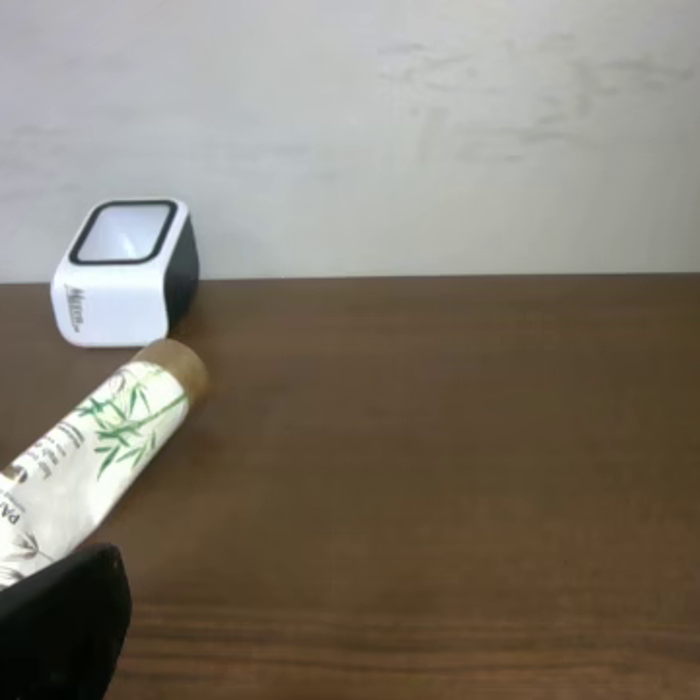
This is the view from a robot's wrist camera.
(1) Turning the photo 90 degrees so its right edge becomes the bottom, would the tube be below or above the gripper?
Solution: Above.
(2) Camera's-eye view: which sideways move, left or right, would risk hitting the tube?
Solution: Left.
